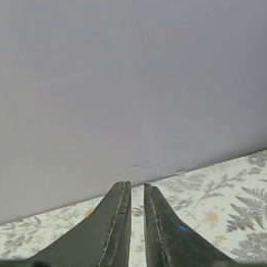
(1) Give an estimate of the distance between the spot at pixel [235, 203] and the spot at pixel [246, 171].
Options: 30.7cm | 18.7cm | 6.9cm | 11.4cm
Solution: 6.9cm
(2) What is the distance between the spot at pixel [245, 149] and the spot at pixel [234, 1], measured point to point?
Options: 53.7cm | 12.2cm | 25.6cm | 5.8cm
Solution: 25.6cm
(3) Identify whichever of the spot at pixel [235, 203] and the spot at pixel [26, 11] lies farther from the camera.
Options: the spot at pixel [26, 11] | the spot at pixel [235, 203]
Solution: the spot at pixel [235, 203]
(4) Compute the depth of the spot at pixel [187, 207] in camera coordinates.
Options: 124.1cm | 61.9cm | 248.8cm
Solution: 61.9cm
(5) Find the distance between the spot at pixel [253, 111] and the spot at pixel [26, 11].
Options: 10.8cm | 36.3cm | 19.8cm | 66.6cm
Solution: 36.3cm
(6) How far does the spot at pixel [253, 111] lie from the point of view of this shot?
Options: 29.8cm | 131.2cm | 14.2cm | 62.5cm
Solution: 62.5cm
